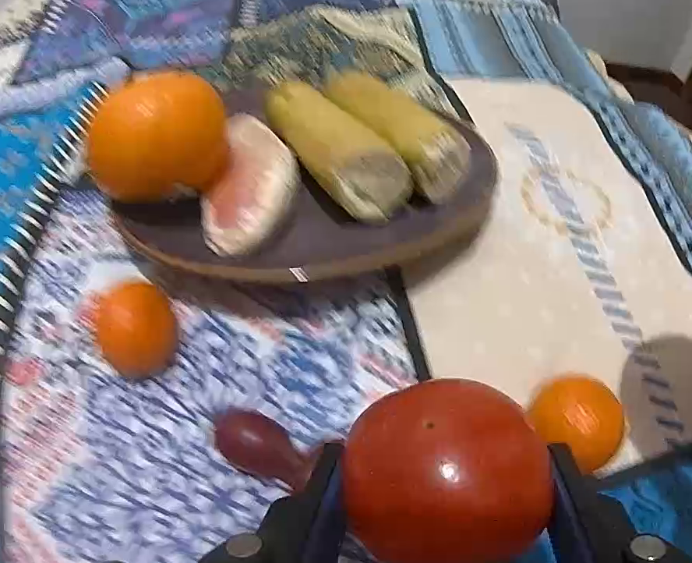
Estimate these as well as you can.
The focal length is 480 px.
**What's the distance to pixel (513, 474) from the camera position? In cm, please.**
8.8 cm

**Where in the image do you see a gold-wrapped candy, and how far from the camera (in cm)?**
I can't tell, because I don't see any gold-wrapped candy.

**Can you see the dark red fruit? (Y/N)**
Y

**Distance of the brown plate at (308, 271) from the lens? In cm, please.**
16.7 cm

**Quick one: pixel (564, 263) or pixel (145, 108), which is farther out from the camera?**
pixel (564, 263)

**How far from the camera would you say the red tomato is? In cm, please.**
8.7 cm

